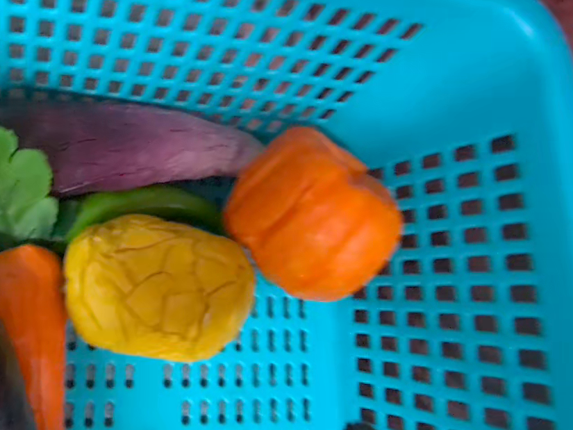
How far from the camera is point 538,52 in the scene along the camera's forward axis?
21.0 cm

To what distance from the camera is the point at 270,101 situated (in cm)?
22.7

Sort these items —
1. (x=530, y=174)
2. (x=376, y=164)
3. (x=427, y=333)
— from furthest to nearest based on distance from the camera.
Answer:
(x=376, y=164) > (x=427, y=333) > (x=530, y=174)

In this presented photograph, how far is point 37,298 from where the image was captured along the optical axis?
157 mm

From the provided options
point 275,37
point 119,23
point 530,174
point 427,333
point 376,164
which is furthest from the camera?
point 376,164

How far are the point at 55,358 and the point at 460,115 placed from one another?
191 millimetres

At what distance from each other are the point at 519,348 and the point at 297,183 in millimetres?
95

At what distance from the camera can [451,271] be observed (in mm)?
238

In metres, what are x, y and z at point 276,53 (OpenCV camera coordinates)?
(-0.005, -0.061, 0.196)

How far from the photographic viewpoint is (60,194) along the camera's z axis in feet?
0.557

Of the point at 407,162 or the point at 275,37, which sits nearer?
the point at 275,37

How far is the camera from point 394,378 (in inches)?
9.59

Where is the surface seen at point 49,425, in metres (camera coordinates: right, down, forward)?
(-0.086, 0.074, 0.158)

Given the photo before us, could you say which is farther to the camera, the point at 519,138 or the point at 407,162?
the point at 407,162

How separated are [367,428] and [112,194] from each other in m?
0.129

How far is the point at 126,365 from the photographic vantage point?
8.05 inches

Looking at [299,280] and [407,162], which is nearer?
[299,280]

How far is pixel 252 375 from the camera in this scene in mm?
238

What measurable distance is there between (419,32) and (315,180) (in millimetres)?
68

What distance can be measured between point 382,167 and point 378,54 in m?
0.059

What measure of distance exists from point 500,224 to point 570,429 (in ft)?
0.220

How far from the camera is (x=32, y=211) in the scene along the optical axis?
0.525 feet

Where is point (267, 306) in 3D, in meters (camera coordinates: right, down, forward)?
(-0.012, 0.044, 0.253)
